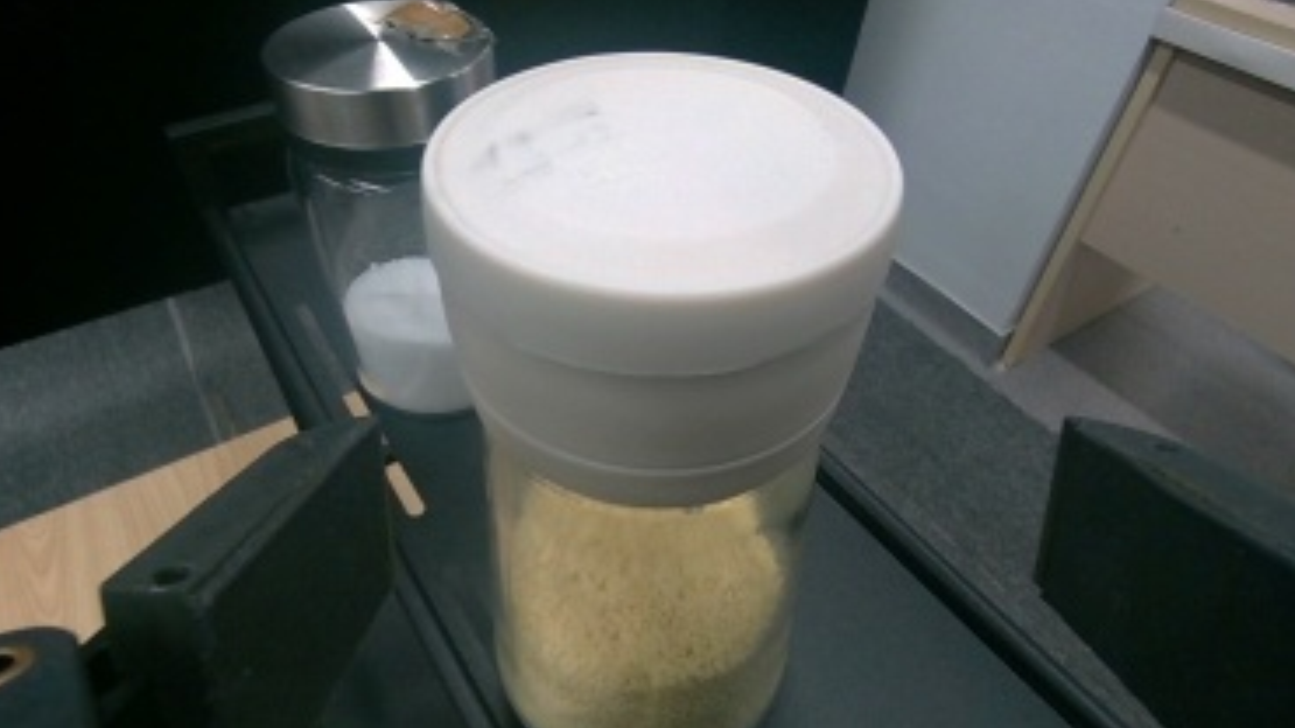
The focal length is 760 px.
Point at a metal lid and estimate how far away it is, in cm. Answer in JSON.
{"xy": [376, 61], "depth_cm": 18.6}
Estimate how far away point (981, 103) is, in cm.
147.8
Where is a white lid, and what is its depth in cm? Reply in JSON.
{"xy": [666, 187], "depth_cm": 8.8}
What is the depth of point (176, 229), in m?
1.384
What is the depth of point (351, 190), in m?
0.195
